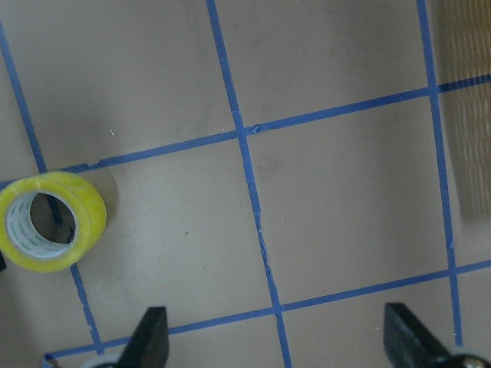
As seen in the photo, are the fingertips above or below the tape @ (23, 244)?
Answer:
below
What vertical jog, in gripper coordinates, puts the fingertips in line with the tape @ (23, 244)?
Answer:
down 3.7 cm
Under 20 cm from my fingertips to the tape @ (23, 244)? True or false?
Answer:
false
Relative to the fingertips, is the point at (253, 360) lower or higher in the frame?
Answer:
lower
